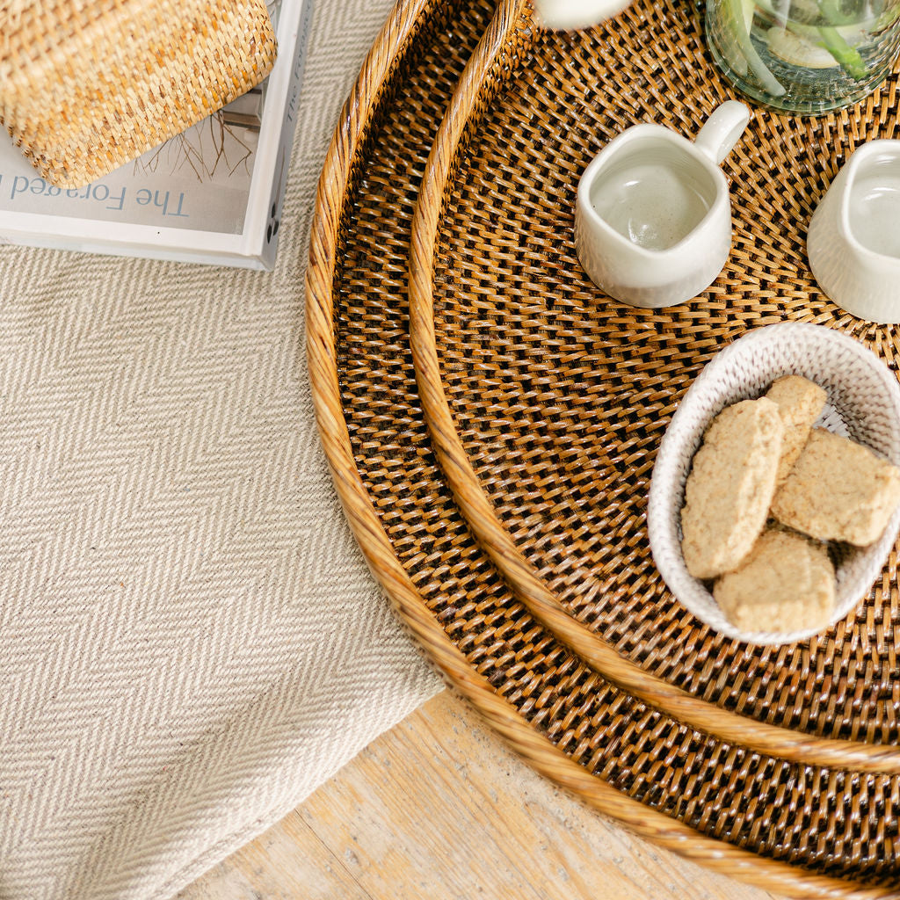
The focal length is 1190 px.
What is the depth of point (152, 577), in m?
0.547
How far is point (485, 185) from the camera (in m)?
0.526
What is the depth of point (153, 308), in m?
0.570
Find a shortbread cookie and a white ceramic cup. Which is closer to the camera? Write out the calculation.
Shortbread cookie: pixel (729, 487), depth ~ 44.9 cm
White ceramic cup: pixel (658, 212), depth ~ 50.1 cm
Compare the depths: 44.9 < 50.1
Closer to the camera: shortbread cookie
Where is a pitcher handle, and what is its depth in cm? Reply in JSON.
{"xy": [722, 129], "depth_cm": 47.9}
